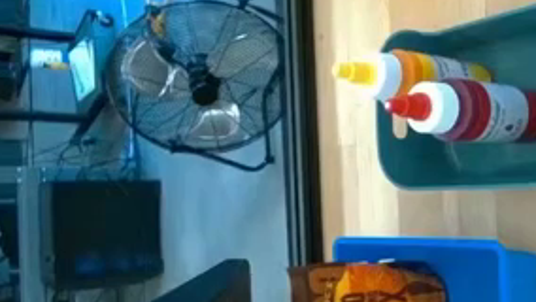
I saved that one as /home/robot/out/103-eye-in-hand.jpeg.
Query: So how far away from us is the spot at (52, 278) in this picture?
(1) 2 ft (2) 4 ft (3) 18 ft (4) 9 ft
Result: 4
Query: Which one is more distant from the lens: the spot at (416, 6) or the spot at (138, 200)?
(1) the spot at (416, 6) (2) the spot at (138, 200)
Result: 2
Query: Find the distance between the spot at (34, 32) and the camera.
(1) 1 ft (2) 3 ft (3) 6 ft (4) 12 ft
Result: 4
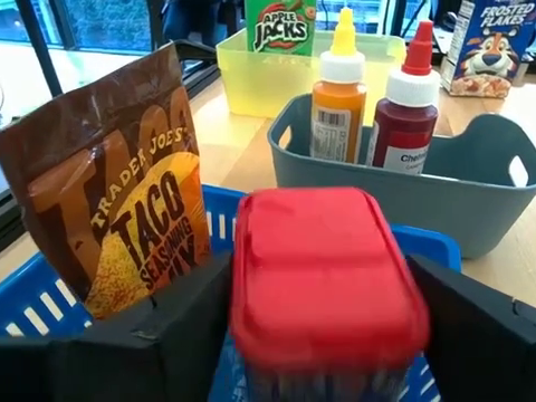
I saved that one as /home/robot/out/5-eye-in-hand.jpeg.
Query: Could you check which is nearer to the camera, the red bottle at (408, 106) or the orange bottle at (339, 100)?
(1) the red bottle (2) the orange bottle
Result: 1
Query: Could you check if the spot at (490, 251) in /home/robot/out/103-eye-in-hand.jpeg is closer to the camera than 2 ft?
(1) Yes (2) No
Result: 1
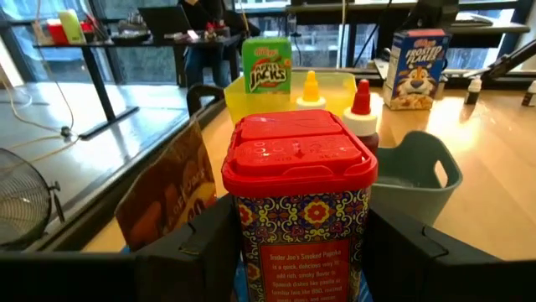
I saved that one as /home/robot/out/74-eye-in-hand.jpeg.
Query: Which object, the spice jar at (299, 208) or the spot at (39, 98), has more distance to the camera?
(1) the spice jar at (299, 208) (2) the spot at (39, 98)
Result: 2
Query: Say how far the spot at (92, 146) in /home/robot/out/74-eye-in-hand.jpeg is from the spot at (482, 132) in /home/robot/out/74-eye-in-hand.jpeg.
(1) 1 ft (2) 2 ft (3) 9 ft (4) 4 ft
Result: 3
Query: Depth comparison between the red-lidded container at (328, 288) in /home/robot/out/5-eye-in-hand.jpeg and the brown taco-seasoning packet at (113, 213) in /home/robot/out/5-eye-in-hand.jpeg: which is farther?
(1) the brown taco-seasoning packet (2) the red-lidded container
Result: 1
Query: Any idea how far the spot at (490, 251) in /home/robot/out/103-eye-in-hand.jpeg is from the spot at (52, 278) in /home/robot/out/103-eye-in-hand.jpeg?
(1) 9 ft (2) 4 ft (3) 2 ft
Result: 1
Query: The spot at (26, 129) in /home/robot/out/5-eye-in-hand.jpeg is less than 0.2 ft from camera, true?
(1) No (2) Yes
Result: 1
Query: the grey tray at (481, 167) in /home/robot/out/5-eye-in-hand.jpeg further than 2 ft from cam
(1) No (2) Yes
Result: 1
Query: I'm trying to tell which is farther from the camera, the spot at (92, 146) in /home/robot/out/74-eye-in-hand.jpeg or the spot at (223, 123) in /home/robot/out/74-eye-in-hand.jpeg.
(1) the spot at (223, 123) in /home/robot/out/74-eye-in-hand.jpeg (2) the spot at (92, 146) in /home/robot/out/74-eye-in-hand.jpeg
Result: 2
